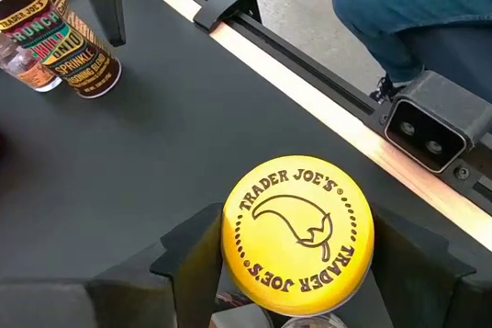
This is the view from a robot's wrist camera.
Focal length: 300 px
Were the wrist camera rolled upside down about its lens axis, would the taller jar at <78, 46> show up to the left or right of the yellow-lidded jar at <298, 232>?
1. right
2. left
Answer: 1
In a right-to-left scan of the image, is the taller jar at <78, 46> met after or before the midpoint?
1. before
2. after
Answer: 2
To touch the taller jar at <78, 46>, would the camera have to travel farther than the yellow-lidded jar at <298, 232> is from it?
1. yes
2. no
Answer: 1
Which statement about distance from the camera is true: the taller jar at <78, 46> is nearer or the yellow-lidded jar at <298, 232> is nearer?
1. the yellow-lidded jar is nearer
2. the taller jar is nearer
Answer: 1
